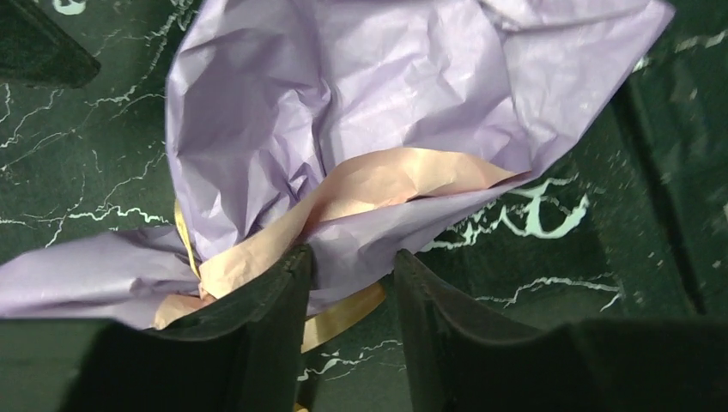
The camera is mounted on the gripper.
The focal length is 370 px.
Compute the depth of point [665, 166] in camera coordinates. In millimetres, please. It's about 159 millimetres away.
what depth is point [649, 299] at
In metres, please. Estimated at 0.167 metres.
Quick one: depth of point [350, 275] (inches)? It's about 5.5 inches away.
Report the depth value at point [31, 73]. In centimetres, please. I'd estimate 11.9 centimetres.
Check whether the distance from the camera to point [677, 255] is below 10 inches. Yes
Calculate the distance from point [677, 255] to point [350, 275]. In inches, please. About 5.8 inches, straight-line.
